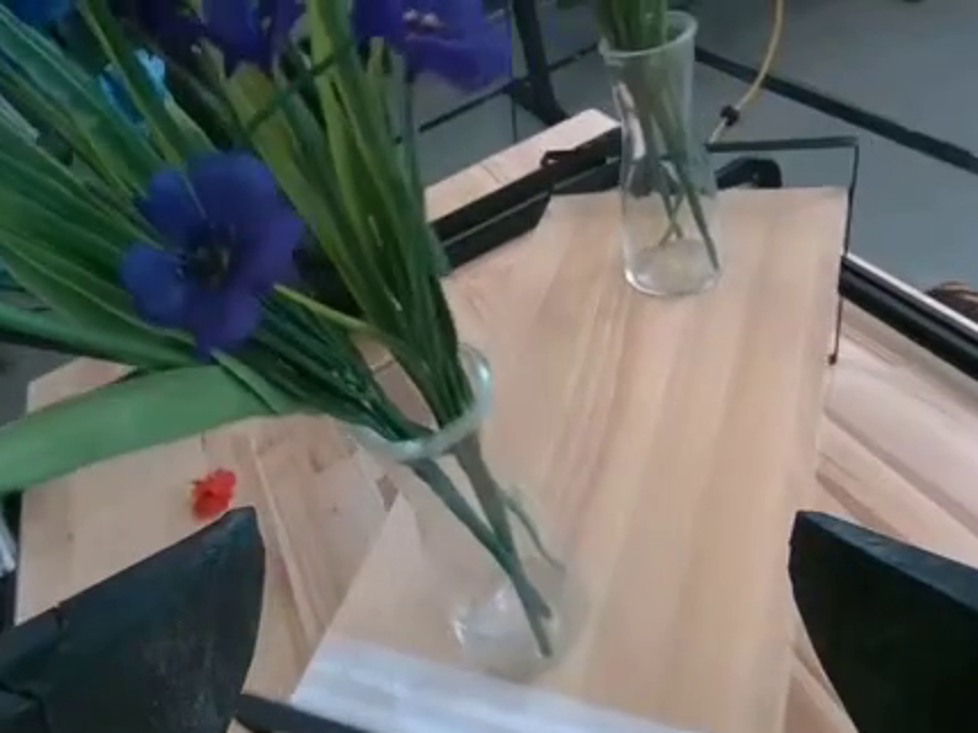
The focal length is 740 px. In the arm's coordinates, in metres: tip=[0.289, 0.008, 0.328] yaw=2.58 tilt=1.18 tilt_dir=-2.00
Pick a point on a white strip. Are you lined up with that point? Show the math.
White strip: pixel (503, 709)
Going straight down, the gripper lands: below the image
Gap right in the image ≈ -0.062 m
Gap up in the image ≈ 0.064 m
Image right, in the arm's axes = (cos(yaw), sin(yaw)) = (cos(2.58), sin(2.58)) = (-0.846, 0.533)
Image up, in the arm's axes = (-sin(yaw), cos(yaw)) = (-0.533, -0.846)
Move = gap right * image right + gap up * image up = -0.062 * (-0.846, 0.533) + 0.064 * (-0.533, -0.846) = (0.018, -0.087) m
New position = tip + move = (0.289, 0.008) + (0.018, -0.087) = (0.307, -0.079) m
Length of the move = sqrt(0.018^2 + (-0.087)^2) = 0.089 m
Lined up (within 0.02 m)? 0.089 >= 0.02, so no
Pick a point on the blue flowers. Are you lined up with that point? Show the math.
Blue flowers: pixel (220, 240)
Going straight down, the gripper lands: below the image
Gap right in the image ≈ -0.047 m
Gap up in the image ≈ 0.052 m
Image right, in the arm's axes = (cos(yaw), sin(yaw)) = (cos(2.58), sin(2.58)) = (-0.846, 0.533)
Image up, in the arm's axes = (-sin(yaw), cos(yaw)) = (-0.533, -0.846)
Move = gap right * image right + gap up * image up = -0.047 * (-0.846, 0.533) + 0.052 * (-0.533, -0.846) = (0.012, -0.069) m
New position = tip + move = (0.289, 0.008) + (0.012, -0.069) = (0.301, -0.061) m
Length of the move = sqrt(0.012^2 + (-0.069)^2) = 0.070 m
Lined up (within 0.02 m)? 0.070 >= 0.02, so no
